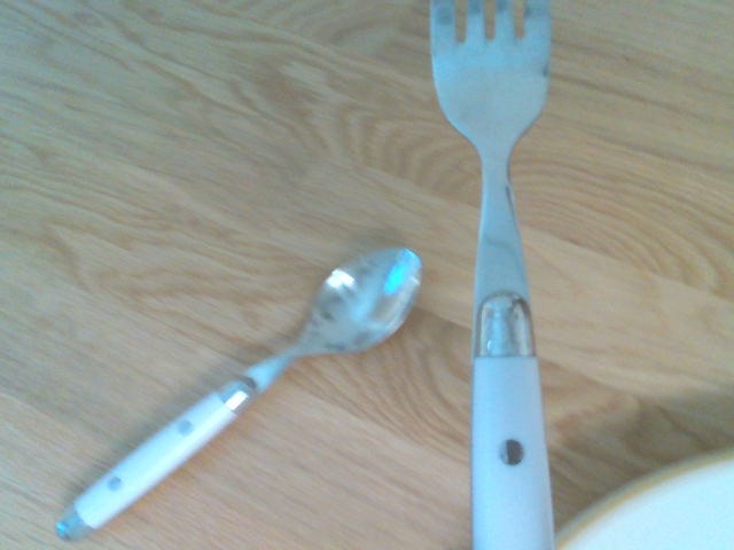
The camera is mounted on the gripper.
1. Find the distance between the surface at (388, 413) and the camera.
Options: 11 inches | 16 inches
11 inches
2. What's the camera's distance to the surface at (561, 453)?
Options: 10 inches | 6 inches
10 inches
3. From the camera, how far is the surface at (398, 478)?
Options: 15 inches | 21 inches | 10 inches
10 inches
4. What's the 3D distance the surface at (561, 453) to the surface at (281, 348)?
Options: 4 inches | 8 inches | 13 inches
4 inches
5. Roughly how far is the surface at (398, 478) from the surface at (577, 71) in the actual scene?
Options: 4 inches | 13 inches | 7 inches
7 inches
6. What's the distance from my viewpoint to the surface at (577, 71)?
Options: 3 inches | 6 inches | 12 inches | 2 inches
12 inches
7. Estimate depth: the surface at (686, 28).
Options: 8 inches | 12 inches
12 inches
